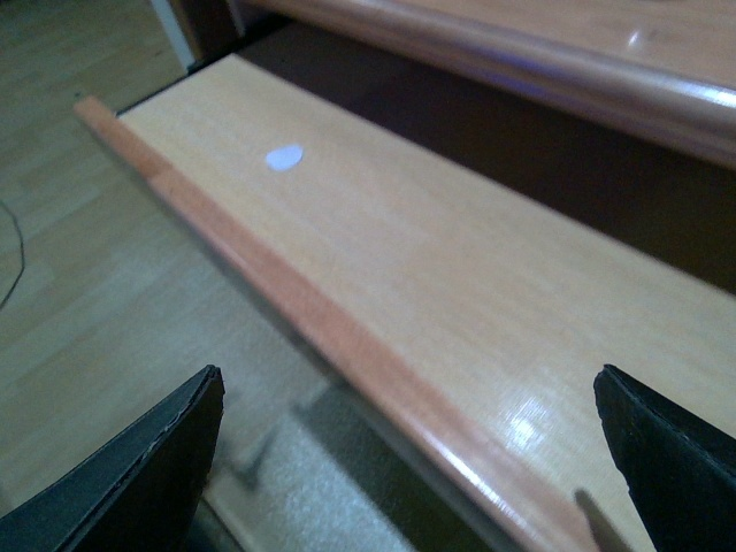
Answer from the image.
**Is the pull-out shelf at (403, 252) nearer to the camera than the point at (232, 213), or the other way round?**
the pull-out shelf at (403, 252)

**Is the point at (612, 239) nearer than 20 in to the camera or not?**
yes

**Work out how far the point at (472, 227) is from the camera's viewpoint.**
9.5 in

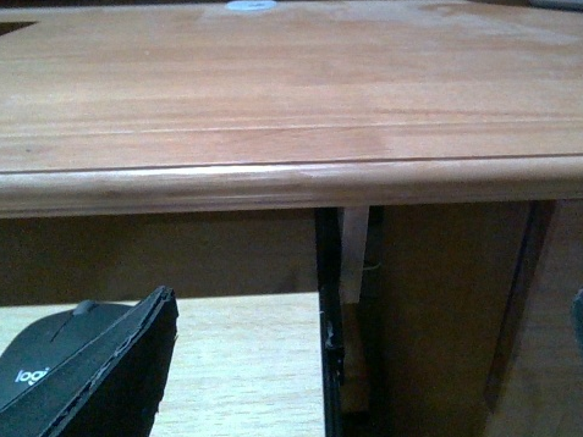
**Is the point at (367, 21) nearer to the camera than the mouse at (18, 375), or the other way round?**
the mouse at (18, 375)

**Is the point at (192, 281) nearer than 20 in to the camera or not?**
yes

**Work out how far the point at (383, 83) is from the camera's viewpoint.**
13.3 in

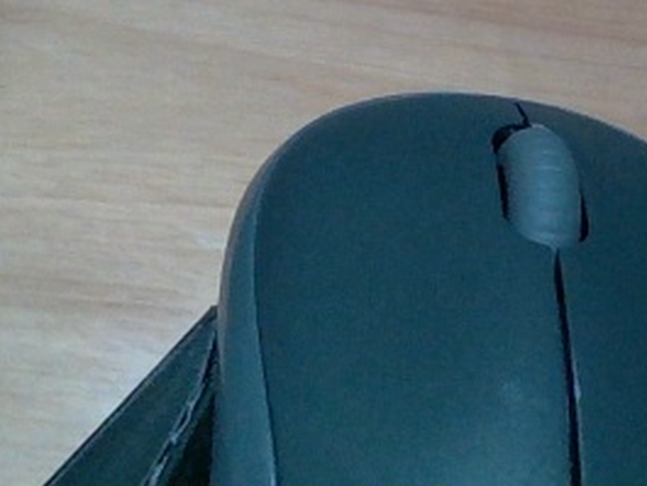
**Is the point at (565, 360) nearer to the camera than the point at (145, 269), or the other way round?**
the point at (565, 360)

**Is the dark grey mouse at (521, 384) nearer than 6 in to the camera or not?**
yes

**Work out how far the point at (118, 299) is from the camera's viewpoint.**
8.2 in

